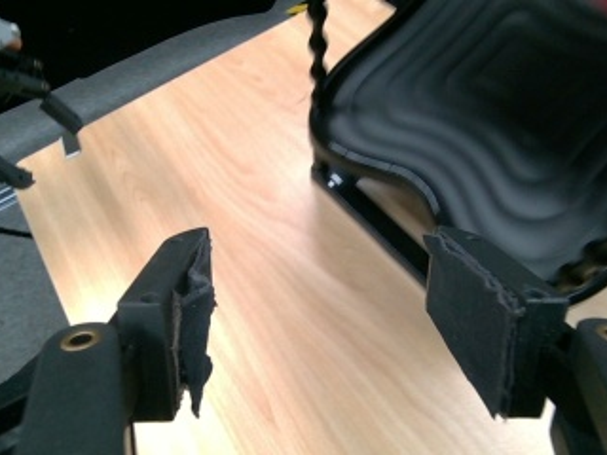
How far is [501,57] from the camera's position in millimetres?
348

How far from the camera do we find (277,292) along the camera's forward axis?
1.379 ft

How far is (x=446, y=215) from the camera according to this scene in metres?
0.327

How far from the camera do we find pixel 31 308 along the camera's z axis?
1132 millimetres

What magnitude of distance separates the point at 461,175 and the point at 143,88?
134.3cm

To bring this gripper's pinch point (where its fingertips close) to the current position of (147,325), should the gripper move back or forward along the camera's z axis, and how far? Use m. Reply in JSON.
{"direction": "back", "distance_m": 0.046}

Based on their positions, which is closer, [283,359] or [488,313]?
[488,313]

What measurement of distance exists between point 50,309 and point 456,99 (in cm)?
119.0

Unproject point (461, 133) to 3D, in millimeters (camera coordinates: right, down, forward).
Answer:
(132, -78, 349)

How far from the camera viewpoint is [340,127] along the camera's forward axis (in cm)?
37.7

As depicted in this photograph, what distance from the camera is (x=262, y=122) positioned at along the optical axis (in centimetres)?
53.9

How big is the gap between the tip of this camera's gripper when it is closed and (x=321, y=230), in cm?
34.0

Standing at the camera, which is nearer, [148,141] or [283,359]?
[283,359]

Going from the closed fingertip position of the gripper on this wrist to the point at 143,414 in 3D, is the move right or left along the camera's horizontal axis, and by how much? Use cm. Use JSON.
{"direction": "left", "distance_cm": 3.2}

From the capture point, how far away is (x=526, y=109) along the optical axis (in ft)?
1.102

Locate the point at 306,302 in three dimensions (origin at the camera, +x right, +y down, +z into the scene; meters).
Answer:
(0.002, 0.075, 0.413)

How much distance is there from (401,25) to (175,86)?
0.340 m

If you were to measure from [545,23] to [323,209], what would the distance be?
258mm

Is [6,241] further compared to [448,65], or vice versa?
[6,241]

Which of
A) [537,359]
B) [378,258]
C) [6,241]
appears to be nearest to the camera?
[537,359]

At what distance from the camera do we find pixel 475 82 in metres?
0.355

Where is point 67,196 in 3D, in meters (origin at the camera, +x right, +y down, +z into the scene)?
(-0.296, -0.039, 0.503)

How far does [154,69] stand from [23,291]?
0.853 metres

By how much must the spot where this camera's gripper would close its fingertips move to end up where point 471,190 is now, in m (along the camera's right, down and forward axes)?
(0.129, -0.036, 0.220)

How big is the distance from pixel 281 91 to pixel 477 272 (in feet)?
1.725

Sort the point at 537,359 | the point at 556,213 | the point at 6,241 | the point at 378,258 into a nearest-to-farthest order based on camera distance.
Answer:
the point at 537,359
the point at 556,213
the point at 378,258
the point at 6,241

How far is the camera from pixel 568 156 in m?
0.317
